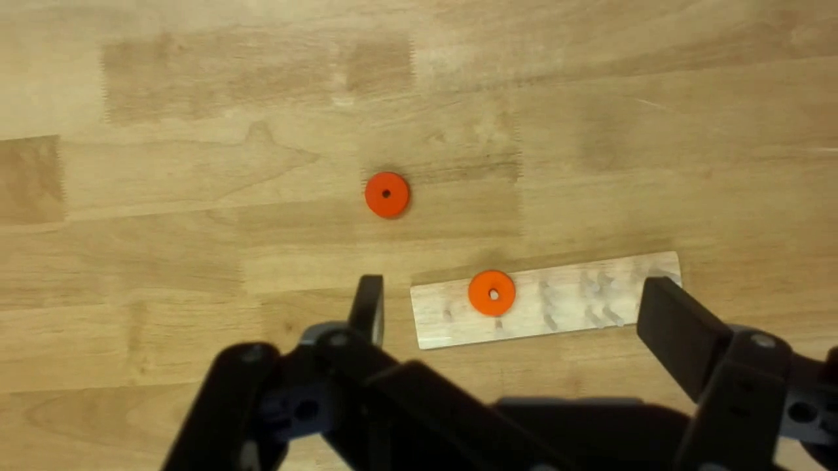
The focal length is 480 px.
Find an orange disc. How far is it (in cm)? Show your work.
Position in the image: (490, 286)
Endpoints: (468, 293), (515, 293)
Apparent span = 515 − 468 = 47 px
Physical span ≈ 3.8 cm
Distance from the camera = focal length × physical span / apparent span = 480 × 3.8 / 47 = 38.8 cm
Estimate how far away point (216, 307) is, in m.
0.427
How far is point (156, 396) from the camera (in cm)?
43.7
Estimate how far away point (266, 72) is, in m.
0.408
